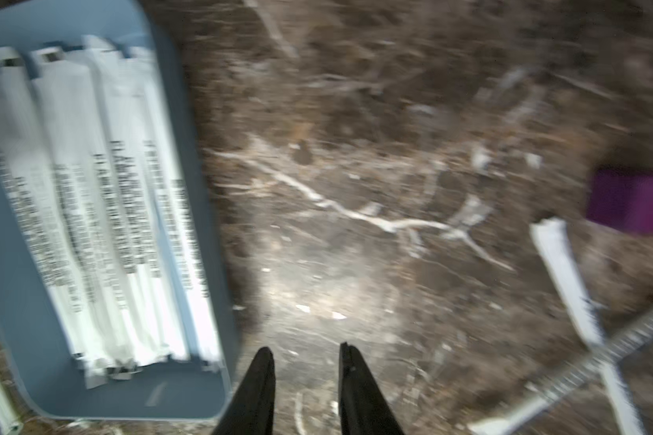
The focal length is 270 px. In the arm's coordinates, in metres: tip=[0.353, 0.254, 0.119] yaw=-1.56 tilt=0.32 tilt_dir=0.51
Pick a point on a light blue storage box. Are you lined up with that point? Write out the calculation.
Light blue storage box: at (96, 8)
Where the gripper would land: (328, 249)
Gap right in the image ≈ -0.138 m
Gap up in the image ≈ 0.144 m
Image right, in the arm's axes = (cos(yaw), sin(yaw)) = (cos(-1.56), sin(-1.56)) = (0.011, -1.000)
Image up, in the arm's axes = (-sin(yaw), cos(yaw)) = (1.000, 0.011)
Move = gap right * image right + gap up * image up = -0.138 * (0.011, -1.000) + 0.144 * (1.000, 0.011) = (0.142, 0.140) m
Target = tip + move = (0.353, 0.254) + (0.142, 0.140) = (0.495, 0.394) m
Distance to move = sqrt(0.142^2 + 0.140^2) = 0.199 m
Lined up (within 0.02 m)? 0.199 >= 0.02, so no
